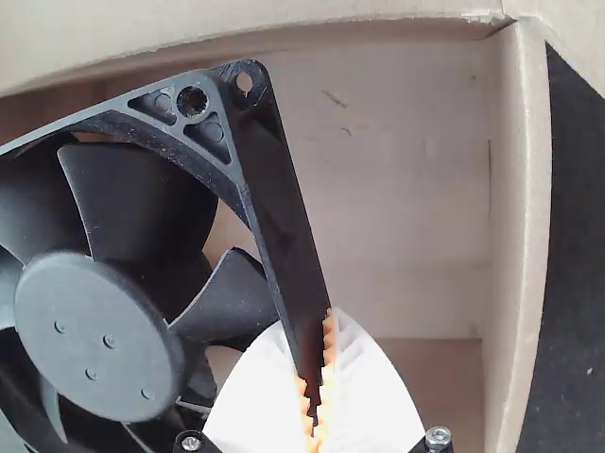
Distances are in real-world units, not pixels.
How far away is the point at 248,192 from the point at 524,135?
57mm

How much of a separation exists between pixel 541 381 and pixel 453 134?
11.7cm

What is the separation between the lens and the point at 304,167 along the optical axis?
0.661 ft

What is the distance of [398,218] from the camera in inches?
7.77

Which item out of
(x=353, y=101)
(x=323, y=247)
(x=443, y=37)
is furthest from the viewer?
(x=323, y=247)

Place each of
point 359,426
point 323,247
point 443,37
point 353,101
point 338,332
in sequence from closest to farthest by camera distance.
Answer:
point 359,426, point 338,332, point 443,37, point 353,101, point 323,247

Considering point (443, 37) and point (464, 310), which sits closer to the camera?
point (443, 37)

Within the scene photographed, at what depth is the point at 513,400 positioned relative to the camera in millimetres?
113

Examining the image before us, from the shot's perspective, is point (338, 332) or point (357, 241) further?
point (357, 241)

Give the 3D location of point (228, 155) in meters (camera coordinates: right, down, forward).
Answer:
(-0.016, -0.016, 0.101)

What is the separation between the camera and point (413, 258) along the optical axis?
0.658 ft

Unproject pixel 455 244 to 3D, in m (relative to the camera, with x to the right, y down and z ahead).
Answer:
(0.056, 0.003, 0.194)

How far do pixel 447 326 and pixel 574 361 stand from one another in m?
0.06

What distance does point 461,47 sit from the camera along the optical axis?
0.556 ft

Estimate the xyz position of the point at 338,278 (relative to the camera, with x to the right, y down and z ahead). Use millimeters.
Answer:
(12, 17, 212)

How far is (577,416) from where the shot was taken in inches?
8.03

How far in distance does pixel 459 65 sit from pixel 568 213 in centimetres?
7.1

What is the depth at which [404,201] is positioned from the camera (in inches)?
7.67

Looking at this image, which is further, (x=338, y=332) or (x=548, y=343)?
(x=548, y=343)

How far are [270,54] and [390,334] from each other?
0.12 m

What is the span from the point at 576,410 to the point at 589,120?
0.439ft

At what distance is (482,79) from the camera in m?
0.17

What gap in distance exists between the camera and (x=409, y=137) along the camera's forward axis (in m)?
0.19
